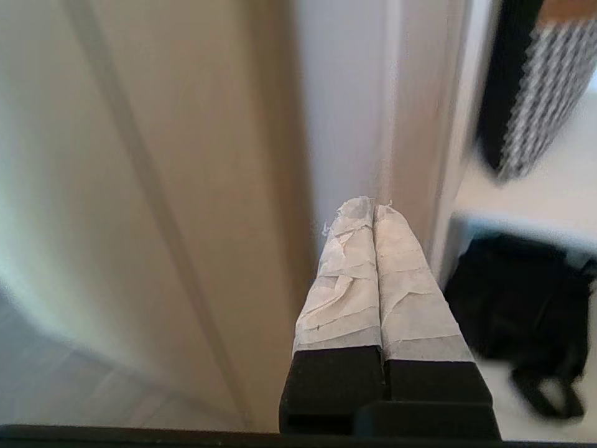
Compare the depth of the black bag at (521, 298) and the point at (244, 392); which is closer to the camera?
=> the point at (244, 392)
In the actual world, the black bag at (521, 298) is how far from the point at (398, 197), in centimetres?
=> 61.1cm
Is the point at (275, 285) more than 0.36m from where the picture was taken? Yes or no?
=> yes
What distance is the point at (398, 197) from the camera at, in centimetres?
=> 46.9cm
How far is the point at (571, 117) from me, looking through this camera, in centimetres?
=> 74.9cm
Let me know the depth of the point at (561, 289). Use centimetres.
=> 90.1cm
